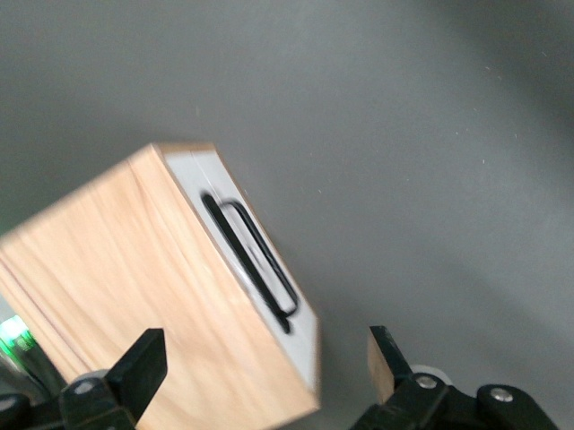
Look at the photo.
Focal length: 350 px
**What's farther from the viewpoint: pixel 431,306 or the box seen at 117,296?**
pixel 431,306

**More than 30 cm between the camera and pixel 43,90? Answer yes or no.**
yes

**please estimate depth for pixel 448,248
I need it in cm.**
56.1 cm

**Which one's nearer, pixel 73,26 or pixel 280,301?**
pixel 280,301

